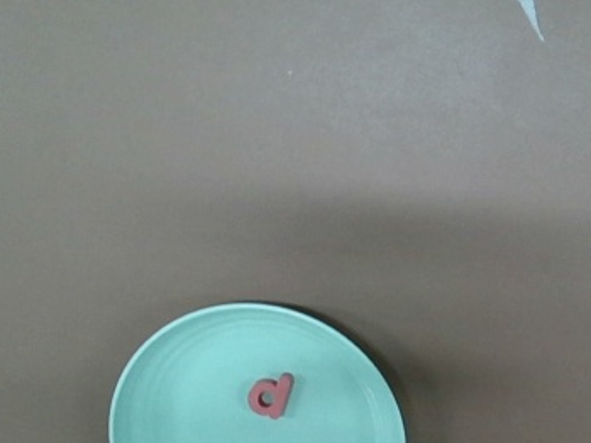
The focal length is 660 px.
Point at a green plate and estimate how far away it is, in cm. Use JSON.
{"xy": [182, 413], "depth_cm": 45.4}
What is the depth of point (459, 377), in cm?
44.3
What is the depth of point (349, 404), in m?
0.445
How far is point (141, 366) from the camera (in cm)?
43.0
